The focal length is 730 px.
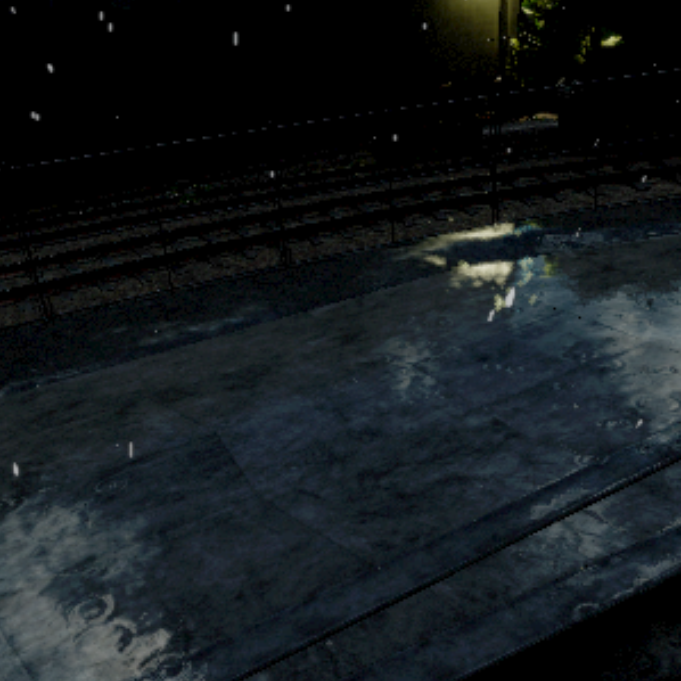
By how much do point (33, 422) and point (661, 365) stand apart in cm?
587

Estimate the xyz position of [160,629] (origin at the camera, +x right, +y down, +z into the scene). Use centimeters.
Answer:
(-102, 164, 384)

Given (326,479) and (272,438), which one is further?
(272,438)

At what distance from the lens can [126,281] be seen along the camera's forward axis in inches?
479

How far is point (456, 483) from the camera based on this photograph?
5.13 m

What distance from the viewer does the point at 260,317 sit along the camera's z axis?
33.1ft

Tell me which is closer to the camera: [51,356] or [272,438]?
[272,438]

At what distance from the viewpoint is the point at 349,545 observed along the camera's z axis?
450cm

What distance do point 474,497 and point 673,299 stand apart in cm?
478

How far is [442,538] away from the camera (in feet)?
14.6

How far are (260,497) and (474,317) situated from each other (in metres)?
4.25

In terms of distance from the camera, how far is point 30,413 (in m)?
7.07

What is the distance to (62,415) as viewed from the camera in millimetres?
6942

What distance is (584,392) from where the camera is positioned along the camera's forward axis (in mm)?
6412

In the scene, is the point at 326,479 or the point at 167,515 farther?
the point at 326,479

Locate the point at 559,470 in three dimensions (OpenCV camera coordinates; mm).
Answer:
(1542, 955, 5200)

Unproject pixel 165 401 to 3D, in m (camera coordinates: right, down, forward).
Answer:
(-1.72, 0.64, 7.04)

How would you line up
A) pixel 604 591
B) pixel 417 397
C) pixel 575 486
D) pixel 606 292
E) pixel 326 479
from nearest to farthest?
1. pixel 604 591
2. pixel 575 486
3. pixel 326 479
4. pixel 417 397
5. pixel 606 292

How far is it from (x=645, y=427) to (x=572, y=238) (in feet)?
24.6

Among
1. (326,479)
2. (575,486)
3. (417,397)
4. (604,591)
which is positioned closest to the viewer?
(604,591)

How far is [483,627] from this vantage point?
3.68 metres

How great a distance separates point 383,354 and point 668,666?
456cm

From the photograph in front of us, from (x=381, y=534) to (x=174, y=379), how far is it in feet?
12.2
